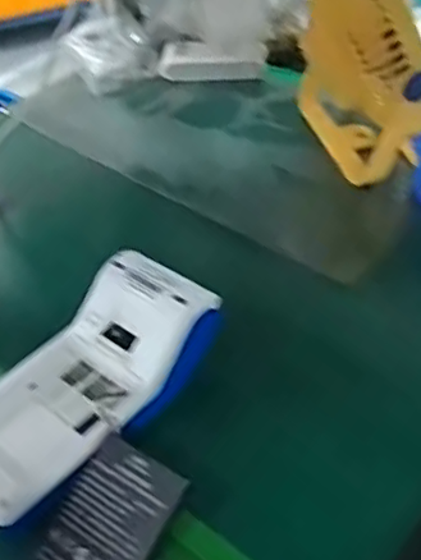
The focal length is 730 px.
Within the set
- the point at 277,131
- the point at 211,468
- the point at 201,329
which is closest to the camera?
the point at 201,329

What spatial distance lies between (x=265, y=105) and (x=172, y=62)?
0.398 feet

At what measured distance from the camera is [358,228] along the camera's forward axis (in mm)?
609

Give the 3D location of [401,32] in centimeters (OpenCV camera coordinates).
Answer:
(14.1, -18.4, 54.3)

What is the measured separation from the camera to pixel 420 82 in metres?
0.557

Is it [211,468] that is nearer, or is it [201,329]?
[201,329]

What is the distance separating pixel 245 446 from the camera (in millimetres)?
575

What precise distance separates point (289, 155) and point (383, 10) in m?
0.162

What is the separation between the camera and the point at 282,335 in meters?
0.592

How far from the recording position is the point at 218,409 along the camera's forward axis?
1.920 ft

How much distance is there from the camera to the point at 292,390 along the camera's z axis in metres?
0.579

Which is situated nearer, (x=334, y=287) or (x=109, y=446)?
(x=109, y=446)

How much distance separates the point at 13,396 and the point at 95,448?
0.221 feet

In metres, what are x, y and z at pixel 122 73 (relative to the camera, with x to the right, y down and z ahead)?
(-0.097, -0.226, 0.793)

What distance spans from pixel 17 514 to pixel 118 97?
0.509 m

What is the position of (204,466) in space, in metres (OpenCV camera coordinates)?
(-0.005, 0.146, 0.570)

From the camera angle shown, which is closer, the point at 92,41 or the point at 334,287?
the point at 334,287

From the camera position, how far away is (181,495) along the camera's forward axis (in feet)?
1.277

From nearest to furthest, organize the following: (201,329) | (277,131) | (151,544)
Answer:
(151,544)
(201,329)
(277,131)

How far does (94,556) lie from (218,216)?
1.031 feet

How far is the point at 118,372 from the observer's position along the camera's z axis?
46.1cm

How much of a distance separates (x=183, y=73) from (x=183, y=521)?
52.5 cm

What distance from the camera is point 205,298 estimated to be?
0.457m
